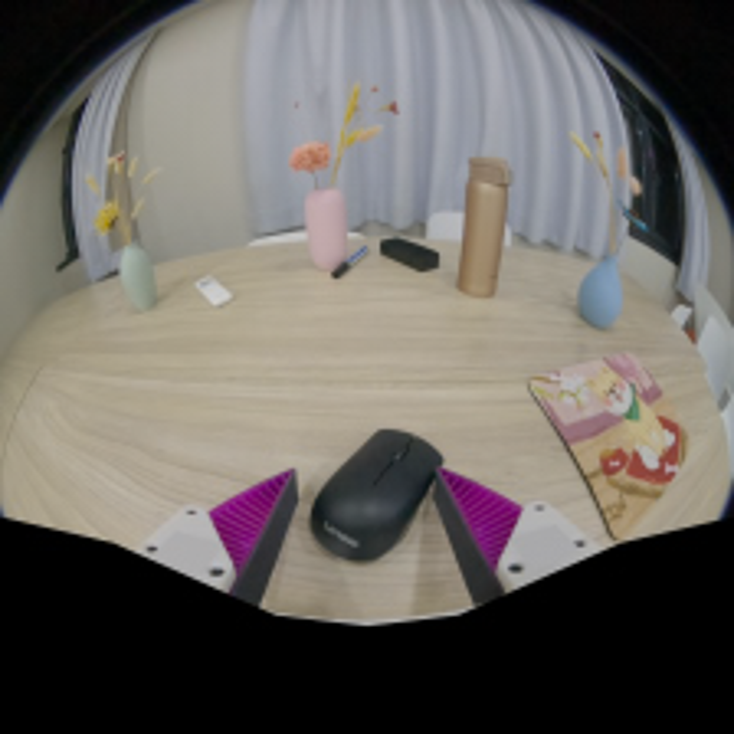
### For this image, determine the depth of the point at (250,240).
Roughly 104.7 cm from the viewpoint.

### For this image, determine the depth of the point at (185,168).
Roughly 78.5 cm from the viewpoint.

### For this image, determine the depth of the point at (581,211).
Roughly 84.2 cm from the viewpoint.

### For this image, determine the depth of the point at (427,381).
Roughly 28.0 cm from the viewpoint.

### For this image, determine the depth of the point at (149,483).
Roughly 18.3 cm from the viewpoint.

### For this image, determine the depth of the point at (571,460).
Roughly 19.8 cm from the viewpoint.

